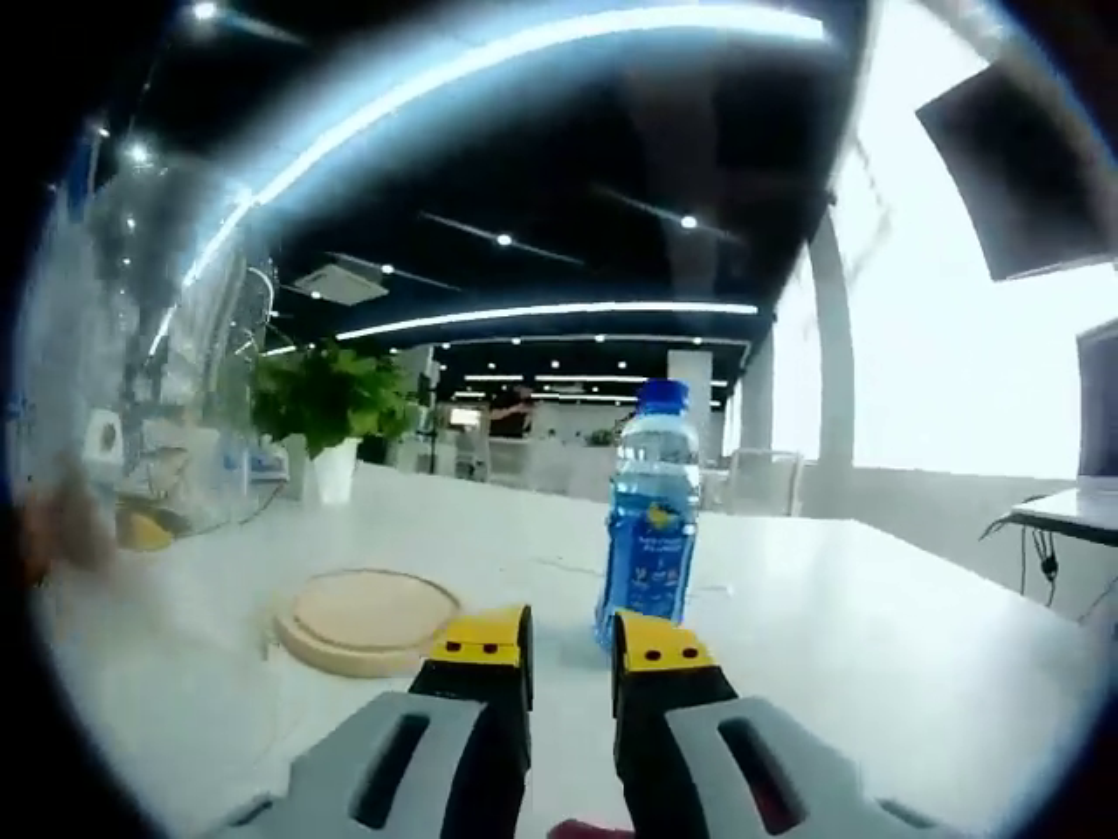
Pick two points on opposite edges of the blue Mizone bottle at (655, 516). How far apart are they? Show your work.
Physical size ≈ 6.2 cm
Endpoints: (609, 511), (696, 521)
Size in the image = √((696 − 609)² + (521 − 511)²) = 88 px
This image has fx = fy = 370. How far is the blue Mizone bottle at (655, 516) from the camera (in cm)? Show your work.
Depth = focal length × physical size / size in the image = 370 × 6.2 / 88 = 26.1 cm
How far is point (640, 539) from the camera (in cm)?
24.2
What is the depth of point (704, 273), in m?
3.373
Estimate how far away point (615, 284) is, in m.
3.749
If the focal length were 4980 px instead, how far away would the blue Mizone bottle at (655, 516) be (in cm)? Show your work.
Depth = focal length × physical size / size in the image = 4980 × 6.2 / 88 = 350.9 cm
